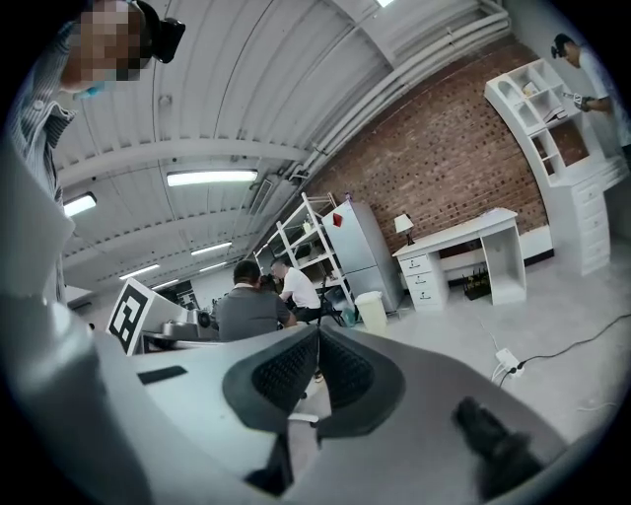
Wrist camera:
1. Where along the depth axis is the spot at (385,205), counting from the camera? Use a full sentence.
In this image, the depth of the spot at (385,205) is roughly 79.0 in.
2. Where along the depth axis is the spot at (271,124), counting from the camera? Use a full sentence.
In this image, the depth of the spot at (271,124) is roughly 65.8 in.
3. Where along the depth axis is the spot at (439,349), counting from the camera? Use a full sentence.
In this image, the depth of the spot at (439,349) is roughly 32.7 in.
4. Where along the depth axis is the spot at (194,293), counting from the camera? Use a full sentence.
In this image, the depth of the spot at (194,293) is roughly 169.4 in.
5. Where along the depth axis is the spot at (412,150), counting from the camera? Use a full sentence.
In this image, the depth of the spot at (412,150) is roughly 59.5 in.
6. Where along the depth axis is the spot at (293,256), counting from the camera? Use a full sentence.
In this image, the depth of the spot at (293,256) is roughly 112.9 in.
